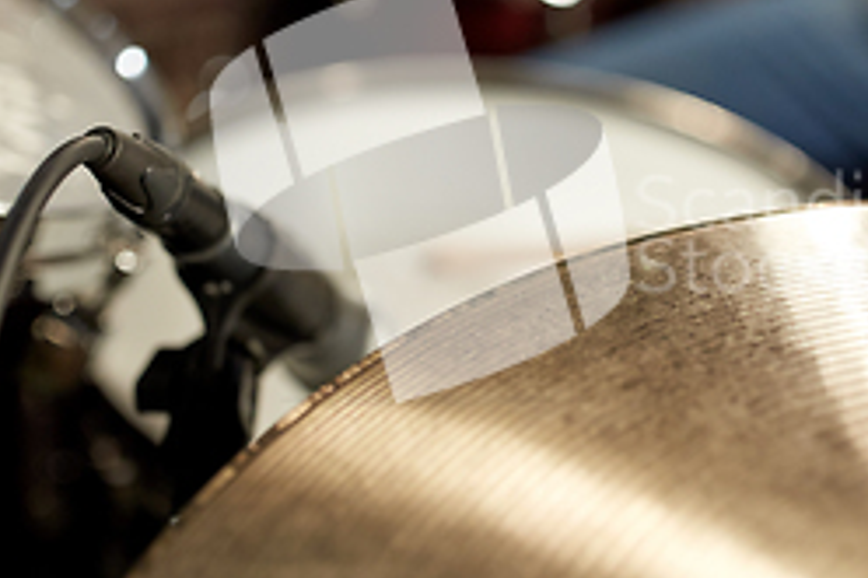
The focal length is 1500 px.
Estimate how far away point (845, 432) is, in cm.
56.2
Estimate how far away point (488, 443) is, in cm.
54.5
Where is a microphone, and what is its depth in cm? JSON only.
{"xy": [232, 260], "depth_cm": 64.9}
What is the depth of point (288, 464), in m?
0.53
